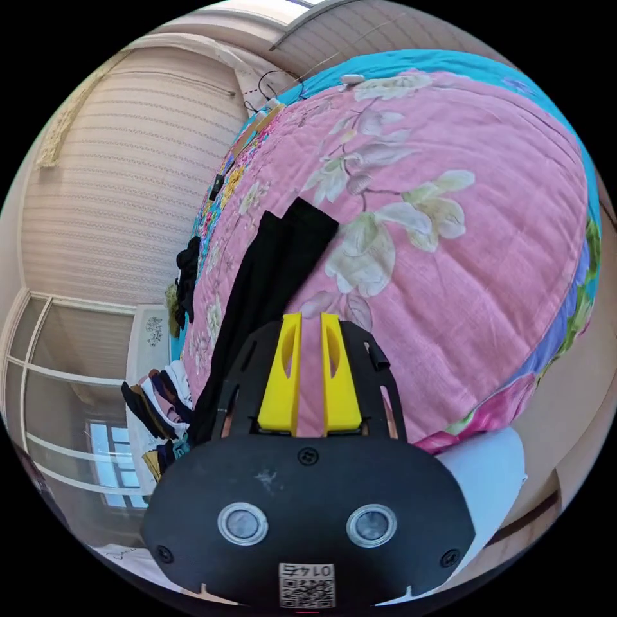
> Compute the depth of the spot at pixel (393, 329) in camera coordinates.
Roughly 5.0 inches.
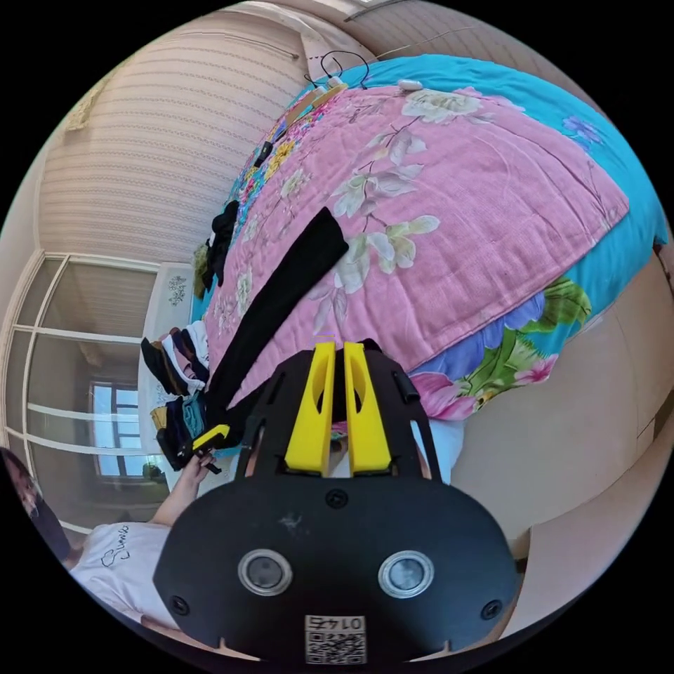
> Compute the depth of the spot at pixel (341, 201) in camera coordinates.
Roughly 10.6 inches.
